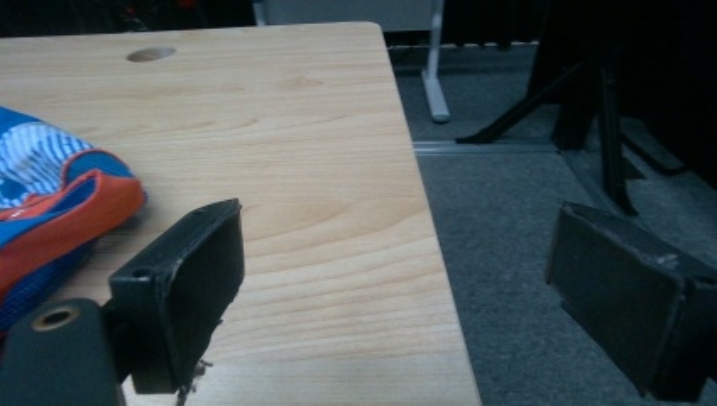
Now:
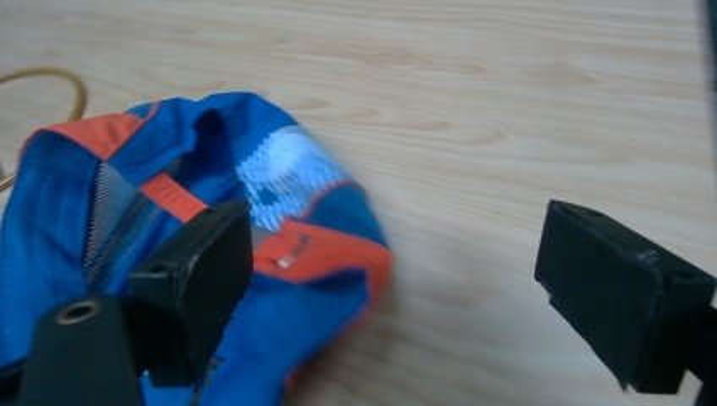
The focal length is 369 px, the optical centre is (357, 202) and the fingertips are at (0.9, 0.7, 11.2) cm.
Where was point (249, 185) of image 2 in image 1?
out of view
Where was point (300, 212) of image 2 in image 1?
[51, 192]
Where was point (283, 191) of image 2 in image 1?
[29, 177]
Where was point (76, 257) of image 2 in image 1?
out of view
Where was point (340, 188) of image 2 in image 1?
[88, 153]
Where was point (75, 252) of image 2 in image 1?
out of view
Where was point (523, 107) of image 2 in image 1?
[272, 103]
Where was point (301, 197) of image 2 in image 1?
[52, 178]
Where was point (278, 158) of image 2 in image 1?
[17, 144]
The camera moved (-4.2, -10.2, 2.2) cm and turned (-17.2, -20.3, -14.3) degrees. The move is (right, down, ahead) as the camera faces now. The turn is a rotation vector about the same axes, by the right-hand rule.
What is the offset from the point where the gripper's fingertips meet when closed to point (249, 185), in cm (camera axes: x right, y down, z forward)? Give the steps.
In image 1: out of view, so can't triangulate
Depth by eye ≈ 20.0 cm
Right of the camera = (x − centre x) × depth ÷ focal length = (249 − 357) × 20.0 ÷ 369 = -5.9 cm
Down from the camera = (y − centre y) × depth ÷ focal length = (185 − 202) × 20.0 ÷ 369 = -0.9 cm
From the fingertips = (right, down, depth) − fingertips = (-5.9, -0.9, 20.0) − (0.9, 0.7, 11.2) = (-6.8, -1.6, 8.8) cm
Would the fingertips close on that exact spot? no
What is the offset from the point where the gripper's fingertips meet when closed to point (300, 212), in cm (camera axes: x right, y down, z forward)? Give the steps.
In image 1: (51, 192)
Lens distortion: small
Without the rotation = (51, 192) rotated by (17.2, 20.3, 14.3) degrees = (236, 37)
Parallax in y = 37 − 212 = -175 px
Pixels from centre = 37 − 202 = -165 px
Depth = (focal length × move down − pixels from centre × move ahead) ÷ parallax = (369 × (-10.2) − (-165) × 2.2) ÷ (-175) = (-3763.8 − (-363)) ÷ (-175) = -3400.8 ÷ (-175) = 19.4 cm
Right of the camera = (x − centre x) × depth ÷ focal length = (300 − 357) × 19.4 ÷ 369 = -3.0 cm
Down from the camera = (y − centre y) × depth ÷ focal length = (212 − 202) × 19.4 ÷ 369 = 0.5 cm
From the fingertips = (right, down, depth) − fingertips = (-3.0, 0.5, 19.4) − (0.9, 0.7, 11.2) = (-3.9, -0.2, 8.2) cm
Would the fingertips close on that exact spot? no
